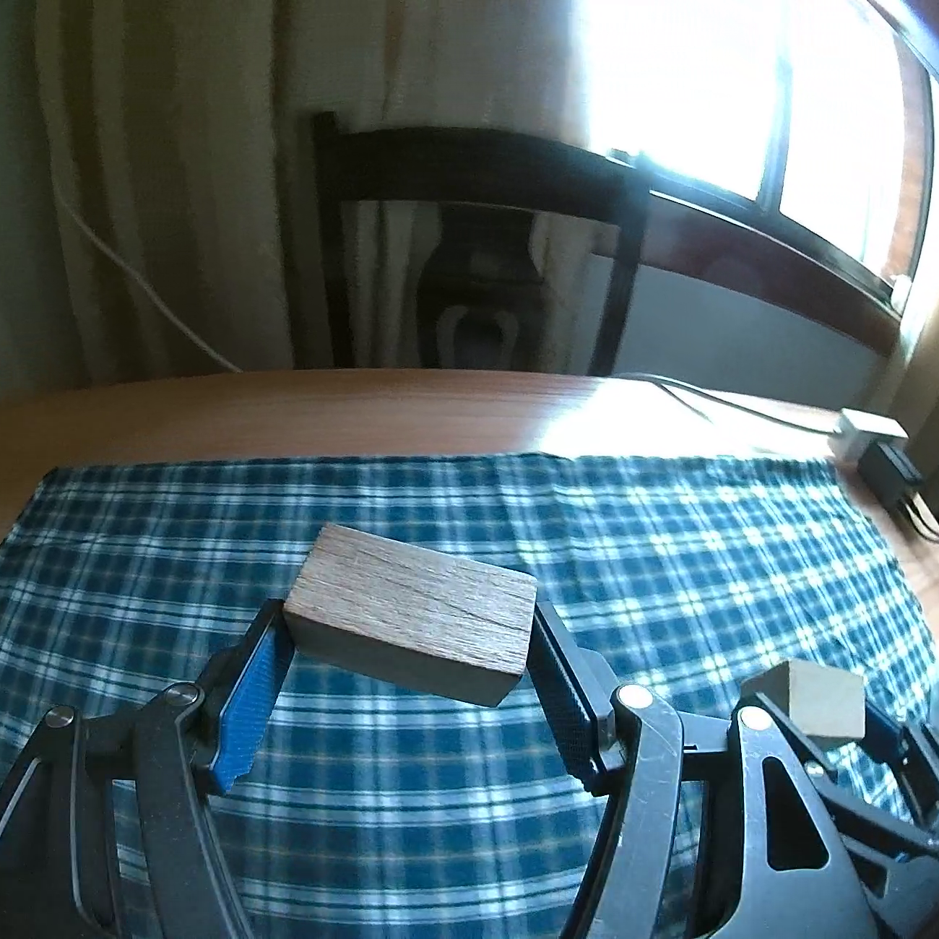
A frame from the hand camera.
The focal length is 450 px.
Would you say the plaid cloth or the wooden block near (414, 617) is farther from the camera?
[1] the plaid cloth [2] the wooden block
1
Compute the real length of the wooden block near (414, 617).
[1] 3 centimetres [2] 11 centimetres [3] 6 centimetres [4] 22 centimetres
3
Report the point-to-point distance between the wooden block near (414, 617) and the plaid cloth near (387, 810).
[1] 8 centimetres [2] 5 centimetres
1
